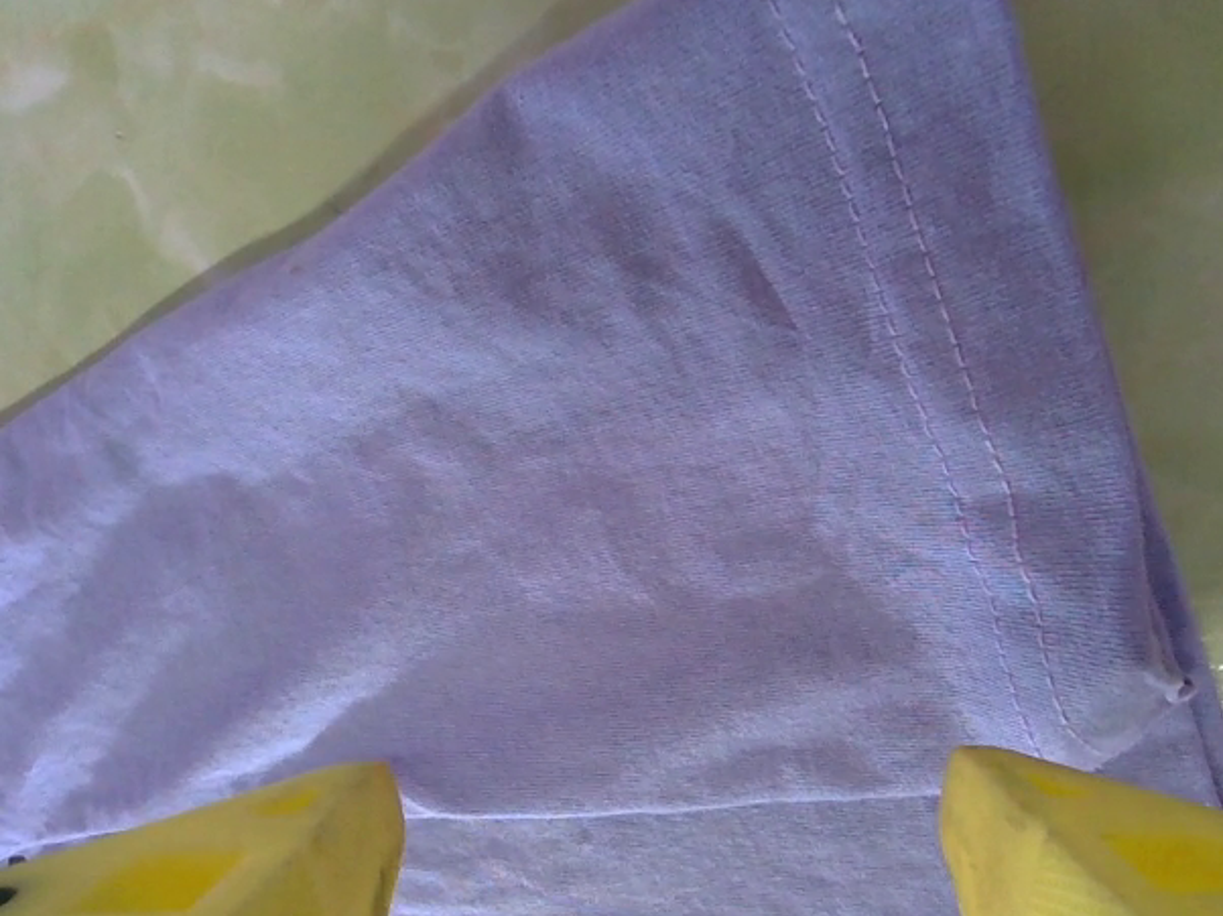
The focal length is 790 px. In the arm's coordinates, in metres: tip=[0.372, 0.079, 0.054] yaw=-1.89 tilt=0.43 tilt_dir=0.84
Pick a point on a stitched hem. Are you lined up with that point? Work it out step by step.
Stitched hem: at (951, 356)
Going straight down, the gripper lands at: (764, 643)
Offset right in the image ≈ 0.027 m
Offset up in the image ≈ 0.047 m
Image right, in the arm's axes = (cos(yaw), sin(yaw)) = (cos(-1.89), sin(-1.89)) = (-0.314, -0.949)
Image up, in the arm's axes = (-sin(yaw), cos(yaw)) = (0.949, -0.314)
Move = offset right × image right + offset up × image up = 0.027 × (-0.314, -0.949) + 0.047 × (0.949, -0.314) = (0.036, -0.040) m
Target = tip + move = (0.372, 0.079) + (0.036, -0.040) = (0.408, 0.039) m
Length of the move = √(0.036² + (-0.040)²) = 0.054 m
Lined up (within 0.02 m)? 0.054 ≥ 0.02, so no
